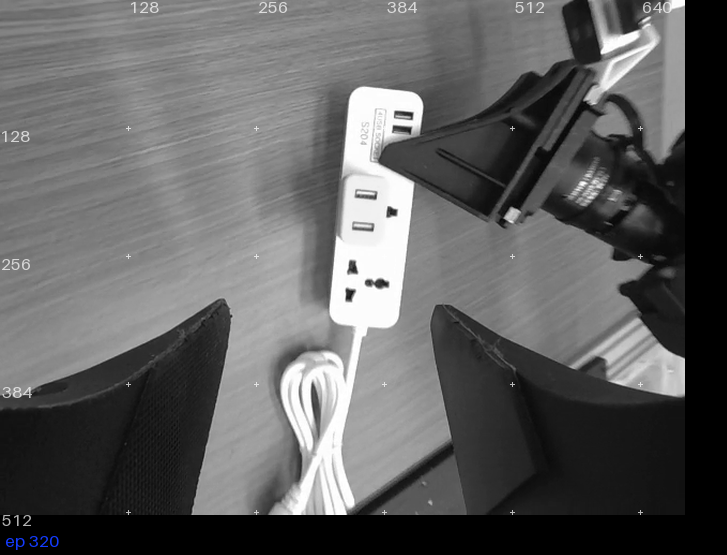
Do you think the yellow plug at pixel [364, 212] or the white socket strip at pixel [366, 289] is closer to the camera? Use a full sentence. In the comparison between the yellow plug at pixel [364, 212] and the white socket strip at pixel [366, 289], the closer to the camera is the yellow plug.
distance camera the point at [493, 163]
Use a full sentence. Relative to the camera, the point at [493, 163] sits at a depth of 262 millimetres.
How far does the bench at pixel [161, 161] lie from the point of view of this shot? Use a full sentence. The bench at pixel [161, 161] appears at a camera distance of 247 millimetres.
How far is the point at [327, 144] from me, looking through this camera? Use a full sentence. Measured from the camera, the point at [327, 144] is 297 millimetres away.
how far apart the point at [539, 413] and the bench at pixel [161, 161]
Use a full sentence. The actual distance between the point at [539, 413] and the bench at pixel [161, 161] is close to 240 millimetres.
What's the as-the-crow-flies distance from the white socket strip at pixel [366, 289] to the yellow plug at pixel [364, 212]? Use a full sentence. The white socket strip at pixel [366, 289] and the yellow plug at pixel [364, 212] are 71 millimetres apart.
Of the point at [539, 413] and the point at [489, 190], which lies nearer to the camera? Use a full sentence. Measured from the camera, the closer of the point at [539, 413] and the point at [489, 190] is the point at [539, 413].
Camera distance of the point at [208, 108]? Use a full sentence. The point at [208, 108] lies at roughly 255 millimetres from the camera.
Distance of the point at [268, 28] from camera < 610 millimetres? Yes
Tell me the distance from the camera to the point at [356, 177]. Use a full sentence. The point at [356, 177] has a depth from the camera of 235 millimetres.
